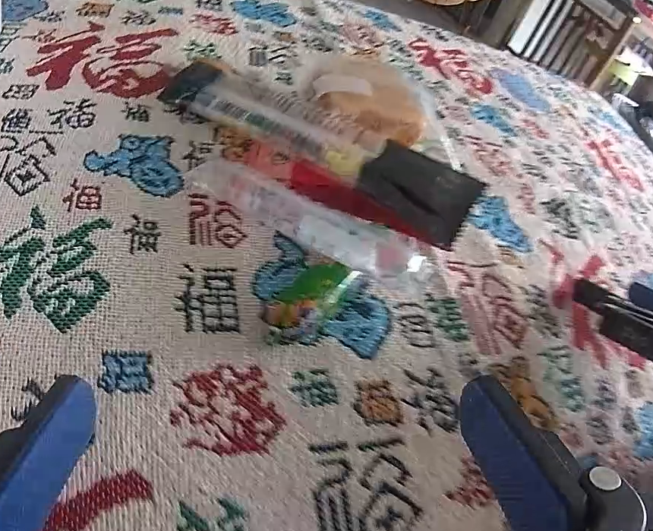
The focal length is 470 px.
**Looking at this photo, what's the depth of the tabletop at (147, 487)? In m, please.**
It's roughly 0.157 m from the lens.

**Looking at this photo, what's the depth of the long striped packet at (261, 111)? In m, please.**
It's roughly 0.269 m from the lens.

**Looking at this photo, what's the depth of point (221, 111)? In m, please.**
It's roughly 0.277 m from the lens.

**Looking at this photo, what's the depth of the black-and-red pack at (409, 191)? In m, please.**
It's roughly 0.237 m from the lens.

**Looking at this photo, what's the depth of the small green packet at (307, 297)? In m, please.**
It's roughly 0.213 m from the lens.

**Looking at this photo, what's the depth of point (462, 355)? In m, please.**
It's roughly 0.252 m from the lens.

